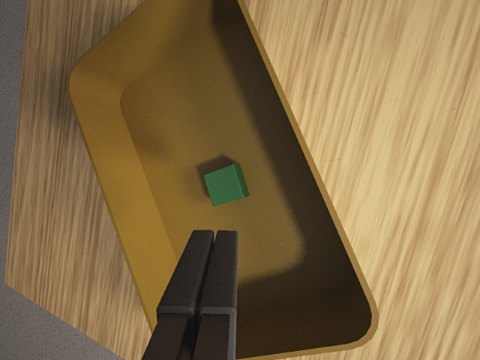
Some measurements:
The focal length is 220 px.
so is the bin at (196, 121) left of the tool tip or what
Yes
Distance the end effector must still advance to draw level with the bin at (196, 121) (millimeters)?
Approximately 139 millimeters
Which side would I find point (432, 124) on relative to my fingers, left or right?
Right
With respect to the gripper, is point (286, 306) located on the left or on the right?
Right
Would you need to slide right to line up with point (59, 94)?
No
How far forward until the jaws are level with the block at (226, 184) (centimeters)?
Approximately 9.9 centimeters
